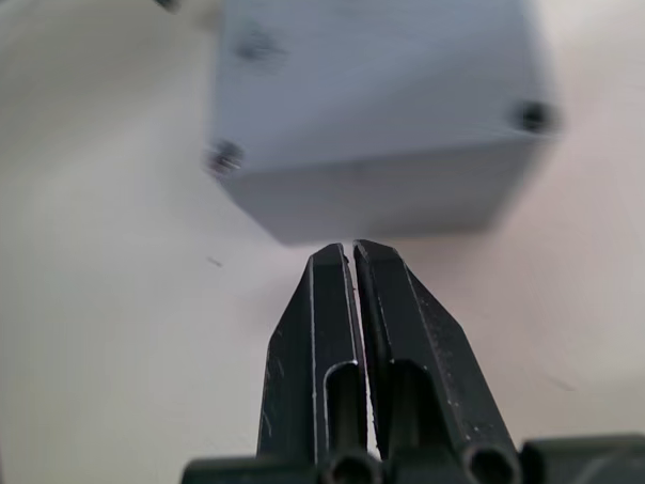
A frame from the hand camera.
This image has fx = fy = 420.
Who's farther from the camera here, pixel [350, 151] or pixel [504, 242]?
Pixel [504, 242]
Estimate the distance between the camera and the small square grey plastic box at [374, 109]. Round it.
About 0.08 m
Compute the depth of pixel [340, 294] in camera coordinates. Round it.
About 0.08 m
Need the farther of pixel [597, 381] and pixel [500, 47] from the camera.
Pixel [597, 381]
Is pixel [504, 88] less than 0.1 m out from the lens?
Yes
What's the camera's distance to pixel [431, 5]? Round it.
About 0.08 m
